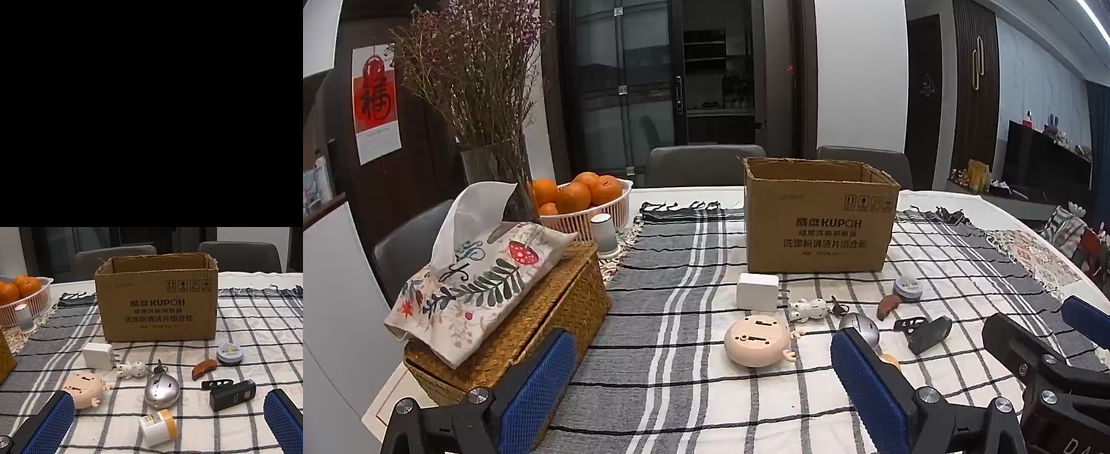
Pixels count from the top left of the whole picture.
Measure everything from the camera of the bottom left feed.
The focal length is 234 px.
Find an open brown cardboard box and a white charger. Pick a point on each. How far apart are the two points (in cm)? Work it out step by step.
Open brown cardboard box: pixel (158, 302), depth ≈ 43.5 cm
White charger: pixel (97, 355), depth ≈ 40.0 cm
Offset across the image ≈ 14.5 cm
Depth offset = 43.5 − 40.0 = 3.5 cm
Straight-line distance = √(offset across the image² + depth offset²) = √(14.5² + 3.5²) = 14.9 cm
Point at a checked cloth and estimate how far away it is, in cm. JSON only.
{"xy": [278, 345], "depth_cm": 45.0}
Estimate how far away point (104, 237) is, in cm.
171.2
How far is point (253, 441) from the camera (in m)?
0.265
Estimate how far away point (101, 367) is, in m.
0.413
